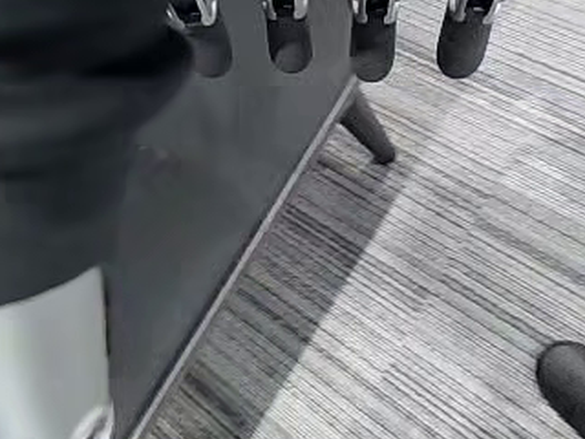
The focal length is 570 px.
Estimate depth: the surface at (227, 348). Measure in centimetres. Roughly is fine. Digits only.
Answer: 65
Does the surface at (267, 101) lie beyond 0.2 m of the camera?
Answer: yes
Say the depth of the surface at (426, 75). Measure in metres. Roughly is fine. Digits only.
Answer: 0.65
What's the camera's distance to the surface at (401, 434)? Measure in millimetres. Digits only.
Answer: 569
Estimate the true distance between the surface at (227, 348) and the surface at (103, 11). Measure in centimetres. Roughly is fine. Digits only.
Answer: 62
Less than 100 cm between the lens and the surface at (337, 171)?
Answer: yes
